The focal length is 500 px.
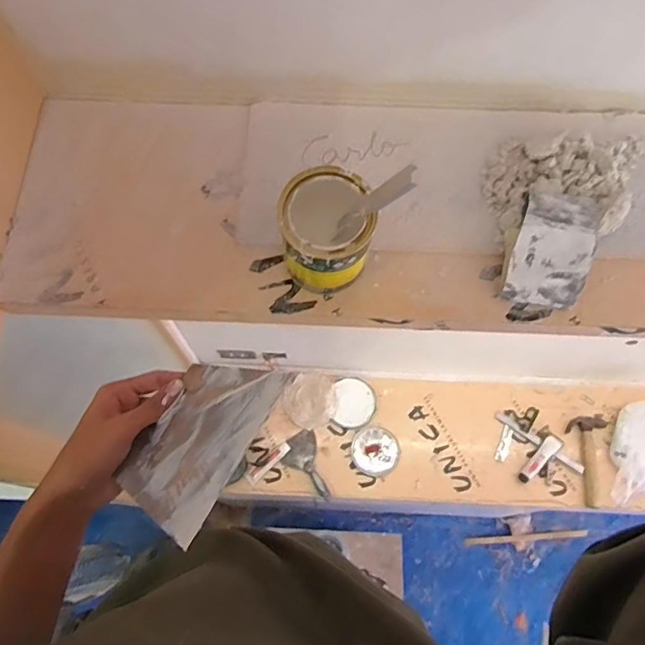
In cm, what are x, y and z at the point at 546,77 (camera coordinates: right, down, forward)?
(30.9, -33.7, 68.5)

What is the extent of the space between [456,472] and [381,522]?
2.932 ft

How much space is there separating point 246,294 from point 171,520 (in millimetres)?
332

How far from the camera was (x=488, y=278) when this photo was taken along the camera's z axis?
0.646m

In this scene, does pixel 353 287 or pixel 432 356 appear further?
pixel 432 356

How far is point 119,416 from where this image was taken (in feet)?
1.287

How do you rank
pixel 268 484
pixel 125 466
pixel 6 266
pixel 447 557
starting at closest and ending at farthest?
pixel 125 466 → pixel 6 266 → pixel 268 484 → pixel 447 557

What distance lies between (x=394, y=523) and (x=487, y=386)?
1002 mm

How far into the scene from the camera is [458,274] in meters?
0.644

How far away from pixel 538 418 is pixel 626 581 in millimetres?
1535

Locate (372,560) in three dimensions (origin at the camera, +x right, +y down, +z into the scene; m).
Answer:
(0.168, 0.803, 1.678)

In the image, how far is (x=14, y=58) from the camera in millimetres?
636

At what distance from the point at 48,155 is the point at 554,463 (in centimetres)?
160.0

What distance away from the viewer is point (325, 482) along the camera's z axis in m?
1.594

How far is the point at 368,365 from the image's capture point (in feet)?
5.556

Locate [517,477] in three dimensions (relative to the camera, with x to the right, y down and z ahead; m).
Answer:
(0.629, 0.501, 1.603)

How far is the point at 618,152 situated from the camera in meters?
0.674

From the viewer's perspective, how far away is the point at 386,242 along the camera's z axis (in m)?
0.656

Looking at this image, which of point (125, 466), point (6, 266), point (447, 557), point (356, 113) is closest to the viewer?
point (125, 466)

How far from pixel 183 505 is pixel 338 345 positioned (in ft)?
4.411

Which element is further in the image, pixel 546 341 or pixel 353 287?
pixel 546 341

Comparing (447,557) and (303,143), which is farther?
(447,557)

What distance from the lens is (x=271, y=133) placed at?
0.703m
